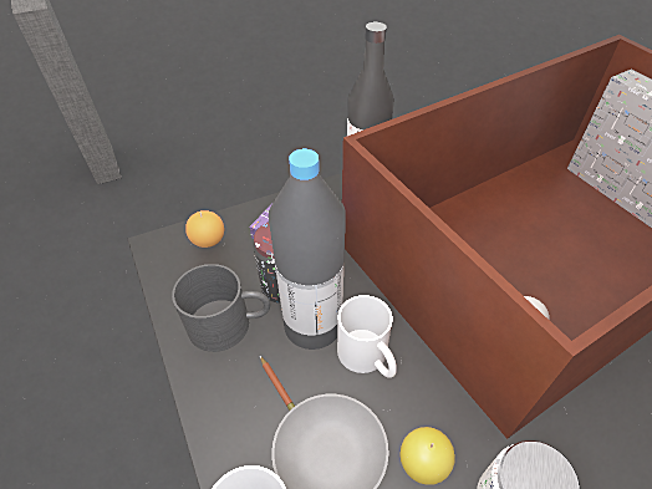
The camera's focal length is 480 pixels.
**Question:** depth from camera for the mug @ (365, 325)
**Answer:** 28 in

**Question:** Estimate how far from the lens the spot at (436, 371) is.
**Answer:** 26 in

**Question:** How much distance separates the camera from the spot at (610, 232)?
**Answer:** 33 in

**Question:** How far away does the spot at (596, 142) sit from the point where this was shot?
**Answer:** 35 in

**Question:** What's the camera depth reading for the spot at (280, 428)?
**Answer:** 23 in

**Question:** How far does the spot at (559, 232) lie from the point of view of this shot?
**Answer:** 33 in

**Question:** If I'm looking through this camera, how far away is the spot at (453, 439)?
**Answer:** 24 in

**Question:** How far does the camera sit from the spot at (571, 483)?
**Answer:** 19 in

